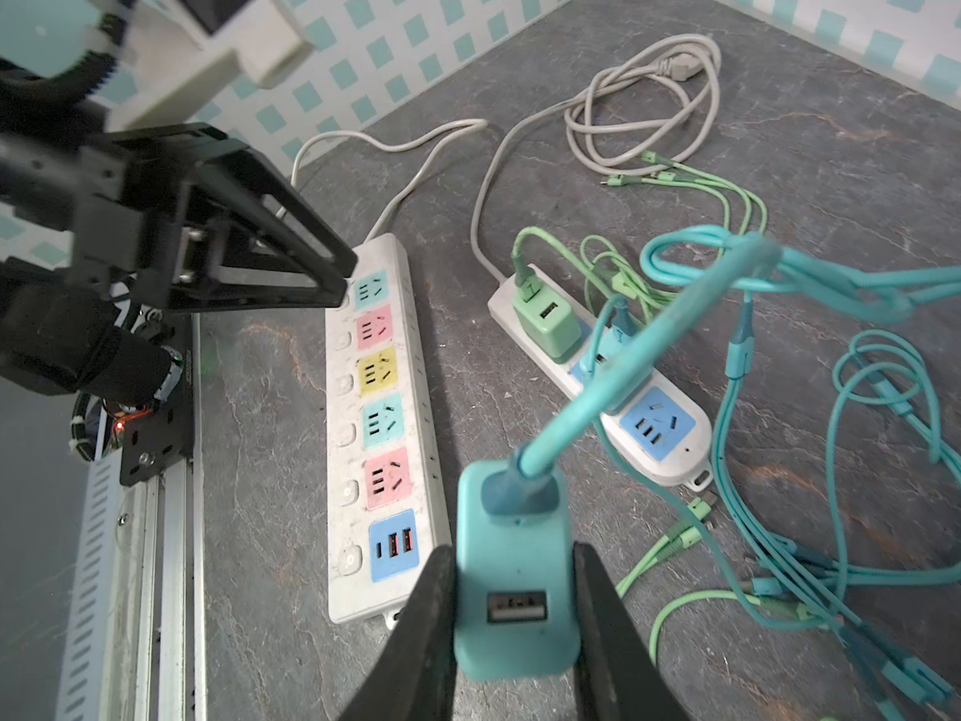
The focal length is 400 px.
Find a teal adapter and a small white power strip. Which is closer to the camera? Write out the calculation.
Teal adapter: pixel (515, 626), depth ~ 7.9 cm
Small white power strip: pixel (383, 489), depth ~ 28.2 cm
Depths: 7.9 < 28.2
Answer: teal adapter
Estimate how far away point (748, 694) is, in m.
0.209
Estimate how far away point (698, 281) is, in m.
0.070
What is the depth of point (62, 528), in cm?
38.2
